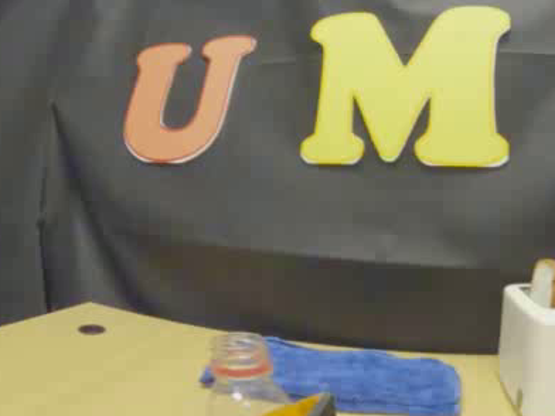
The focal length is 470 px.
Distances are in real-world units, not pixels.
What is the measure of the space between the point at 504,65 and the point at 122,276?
97.7 cm

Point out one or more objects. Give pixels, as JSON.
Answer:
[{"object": "bottle", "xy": [242, 379]}]

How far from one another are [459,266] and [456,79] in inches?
13.39

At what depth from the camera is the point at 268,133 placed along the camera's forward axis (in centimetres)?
84.8

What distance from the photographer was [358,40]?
75.4 centimetres

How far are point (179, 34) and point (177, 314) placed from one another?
715mm

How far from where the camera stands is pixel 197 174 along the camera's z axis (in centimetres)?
92.7

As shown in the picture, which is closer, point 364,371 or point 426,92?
point 364,371

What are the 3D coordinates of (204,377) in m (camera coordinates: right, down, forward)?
(-0.124, 0.268, 0.615)

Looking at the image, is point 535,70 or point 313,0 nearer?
point 535,70

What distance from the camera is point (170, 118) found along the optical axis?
98.5cm

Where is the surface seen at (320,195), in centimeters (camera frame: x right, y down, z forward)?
(7.4, -2.3, 78.0)

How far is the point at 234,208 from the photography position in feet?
2.865

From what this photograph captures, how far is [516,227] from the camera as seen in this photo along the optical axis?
1.970ft

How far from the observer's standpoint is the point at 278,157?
831mm

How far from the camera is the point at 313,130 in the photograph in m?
0.795

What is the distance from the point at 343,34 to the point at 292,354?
625 mm

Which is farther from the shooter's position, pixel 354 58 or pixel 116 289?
pixel 116 289
